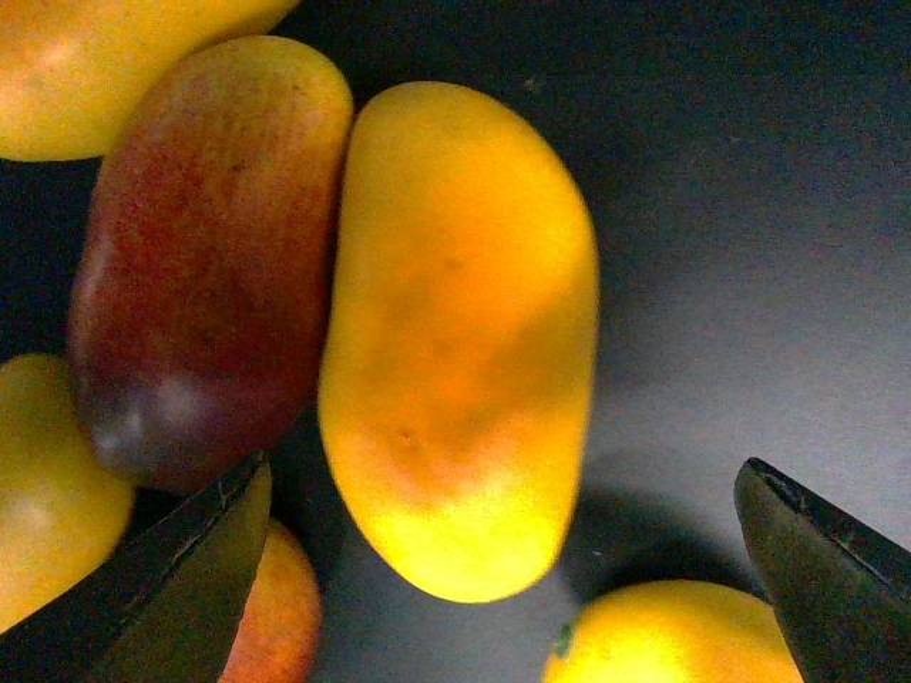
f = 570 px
the red-and-yellow fruit lateral side relative to the gripper ... left
forward gap from the jaw tips along the gripper's axis to the red-and-yellow fruit ... 37 mm
Hand cam up/down from the tool axis for the red-and-yellow fruit ... up
